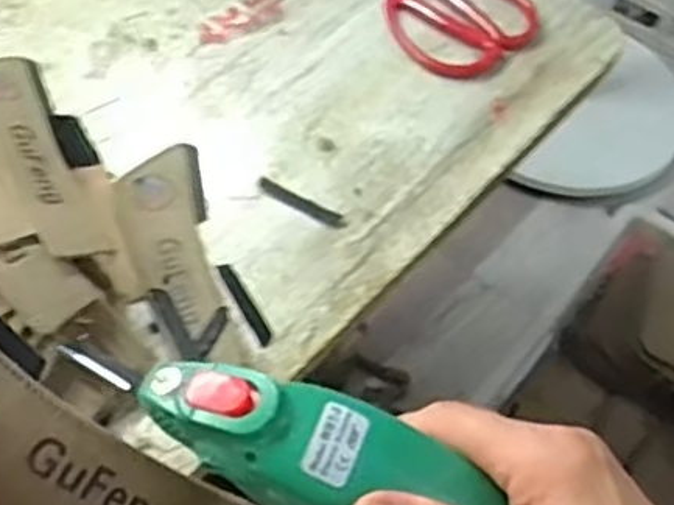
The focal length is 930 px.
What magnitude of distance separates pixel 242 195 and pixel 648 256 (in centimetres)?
54.8

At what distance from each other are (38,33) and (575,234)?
77.1 centimetres

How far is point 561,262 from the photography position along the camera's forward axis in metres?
1.173

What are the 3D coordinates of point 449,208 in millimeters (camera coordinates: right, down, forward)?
(67, -27, 554)

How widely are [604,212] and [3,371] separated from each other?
3.343ft

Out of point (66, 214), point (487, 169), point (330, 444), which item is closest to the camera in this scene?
point (330, 444)

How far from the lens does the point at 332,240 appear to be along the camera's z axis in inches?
21.07

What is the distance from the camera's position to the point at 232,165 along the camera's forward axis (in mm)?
568

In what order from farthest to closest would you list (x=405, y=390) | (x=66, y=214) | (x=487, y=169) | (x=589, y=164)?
(x=589, y=164) > (x=405, y=390) > (x=487, y=169) > (x=66, y=214)

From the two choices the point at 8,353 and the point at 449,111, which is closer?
the point at 8,353

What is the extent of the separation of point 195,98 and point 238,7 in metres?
0.093

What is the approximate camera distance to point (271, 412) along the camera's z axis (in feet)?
0.970

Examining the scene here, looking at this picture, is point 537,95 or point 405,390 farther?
point 405,390

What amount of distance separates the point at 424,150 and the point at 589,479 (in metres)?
0.318

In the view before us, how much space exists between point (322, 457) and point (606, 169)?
43.22 inches

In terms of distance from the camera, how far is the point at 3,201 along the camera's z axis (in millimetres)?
457

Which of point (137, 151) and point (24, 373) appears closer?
point (24, 373)

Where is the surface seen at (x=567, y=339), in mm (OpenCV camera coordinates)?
(243, 91, 982)

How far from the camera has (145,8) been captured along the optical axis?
0.652 metres

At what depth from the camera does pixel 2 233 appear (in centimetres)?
44.7

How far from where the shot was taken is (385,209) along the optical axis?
55.1cm

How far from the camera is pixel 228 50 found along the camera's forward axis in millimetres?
627

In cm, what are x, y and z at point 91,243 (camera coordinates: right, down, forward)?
(-12.5, -0.5, 47.1)
